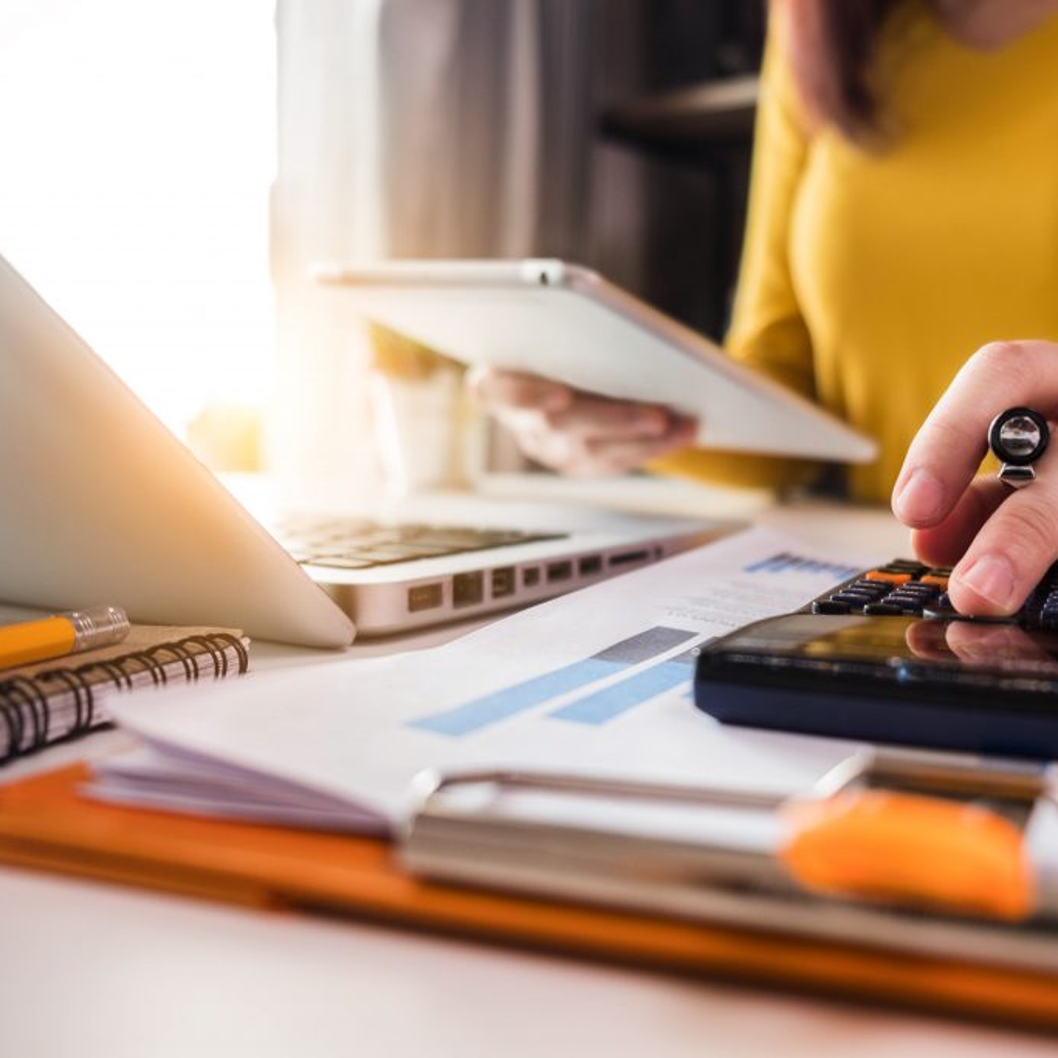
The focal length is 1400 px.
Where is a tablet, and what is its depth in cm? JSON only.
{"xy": [590, 346], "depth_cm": 58.1}
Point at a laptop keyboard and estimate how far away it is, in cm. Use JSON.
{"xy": [388, 542], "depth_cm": 47.2}
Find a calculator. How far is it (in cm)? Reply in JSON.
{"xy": [961, 671], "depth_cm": 28.9}
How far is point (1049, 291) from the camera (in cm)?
75.1
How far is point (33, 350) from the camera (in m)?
0.329
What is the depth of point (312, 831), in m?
0.260
